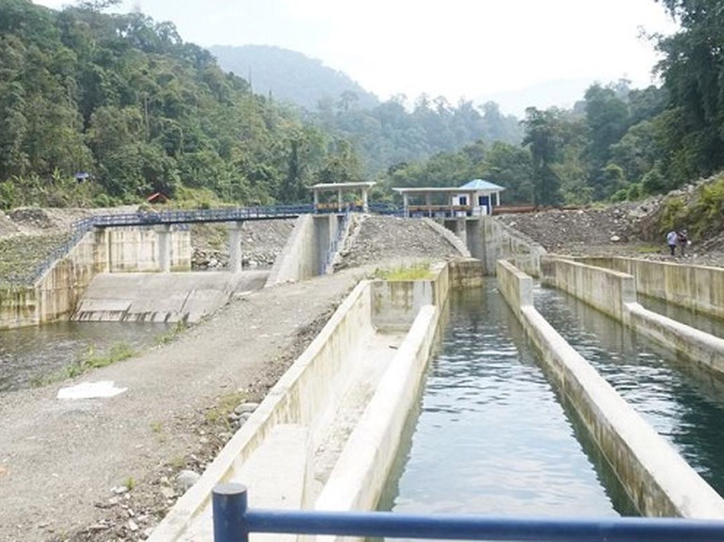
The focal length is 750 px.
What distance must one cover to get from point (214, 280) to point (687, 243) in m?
21.7

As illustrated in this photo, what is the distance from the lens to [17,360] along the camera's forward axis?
77.8 feet

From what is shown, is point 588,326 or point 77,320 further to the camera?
point 77,320

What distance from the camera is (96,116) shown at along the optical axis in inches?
2787

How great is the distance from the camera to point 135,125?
247 ft

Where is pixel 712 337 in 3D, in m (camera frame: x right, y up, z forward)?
(7.51, -1.43, 16.19)

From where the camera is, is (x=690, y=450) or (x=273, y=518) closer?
(x=273, y=518)

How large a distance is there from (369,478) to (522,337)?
1460 centimetres

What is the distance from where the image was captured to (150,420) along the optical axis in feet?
34.6

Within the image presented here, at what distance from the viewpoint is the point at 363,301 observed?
69.0 ft

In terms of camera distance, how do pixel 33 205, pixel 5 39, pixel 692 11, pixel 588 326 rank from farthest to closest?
pixel 5 39, pixel 33 205, pixel 692 11, pixel 588 326

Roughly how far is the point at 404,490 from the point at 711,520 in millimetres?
8040

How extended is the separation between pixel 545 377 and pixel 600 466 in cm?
620

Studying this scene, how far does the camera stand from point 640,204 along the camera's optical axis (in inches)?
1855

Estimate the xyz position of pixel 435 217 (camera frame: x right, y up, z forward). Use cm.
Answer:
(477, 352, 4894)

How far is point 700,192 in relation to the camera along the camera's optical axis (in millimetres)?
36624

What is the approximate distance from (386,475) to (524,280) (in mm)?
16242

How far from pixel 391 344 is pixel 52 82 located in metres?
55.4

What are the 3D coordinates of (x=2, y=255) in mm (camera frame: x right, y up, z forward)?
(-18789, 833, 38813)

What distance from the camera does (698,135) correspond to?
155 ft

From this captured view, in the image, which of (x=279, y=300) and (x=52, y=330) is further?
(x=52, y=330)

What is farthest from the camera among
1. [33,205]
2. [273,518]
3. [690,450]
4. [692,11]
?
[33,205]

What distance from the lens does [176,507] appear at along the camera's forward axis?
6207 millimetres
